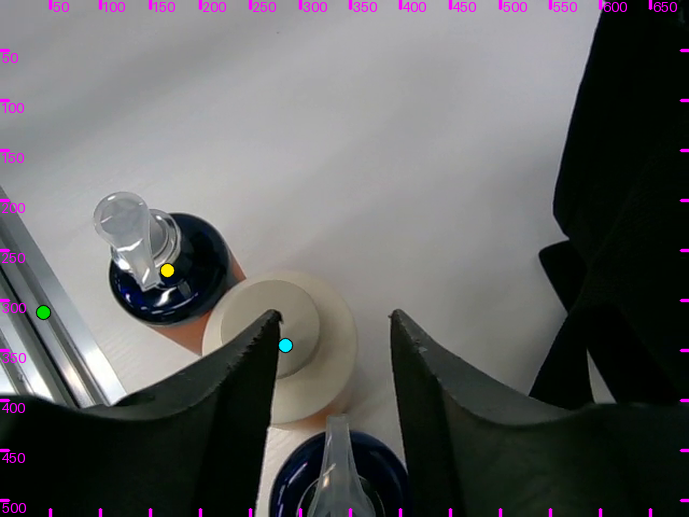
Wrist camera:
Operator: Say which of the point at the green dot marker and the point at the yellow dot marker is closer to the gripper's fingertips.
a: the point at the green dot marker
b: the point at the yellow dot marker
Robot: b
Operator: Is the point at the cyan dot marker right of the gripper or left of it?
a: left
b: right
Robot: a
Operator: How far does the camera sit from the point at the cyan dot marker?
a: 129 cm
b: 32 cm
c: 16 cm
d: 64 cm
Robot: c
